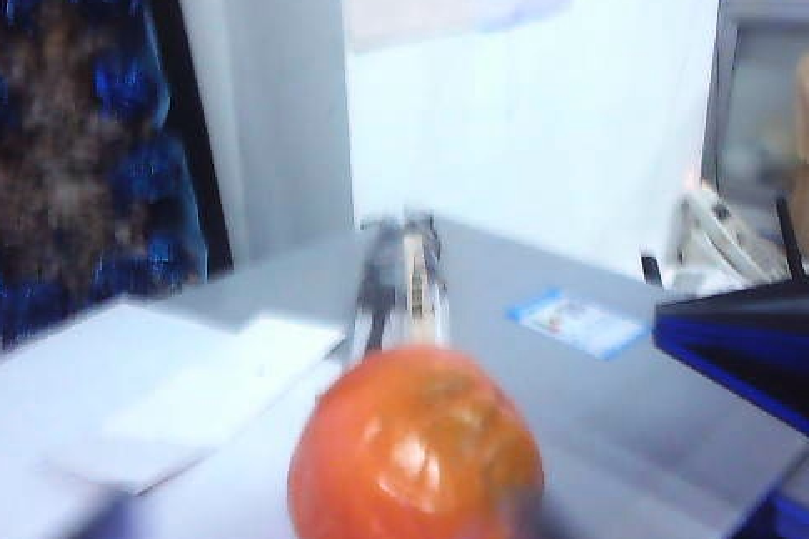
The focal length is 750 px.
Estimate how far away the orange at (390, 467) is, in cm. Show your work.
Actual size: about 7.3 cm
Edges: (291, 467), (541, 467)
Size in pixels = 541 - 291 = 250 px
Distance = focal length * actual size / size in pixels = 750 * 7.3 / 250 = 21.9 cm
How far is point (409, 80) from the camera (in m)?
0.654
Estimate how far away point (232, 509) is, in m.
0.275
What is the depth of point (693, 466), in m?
0.297
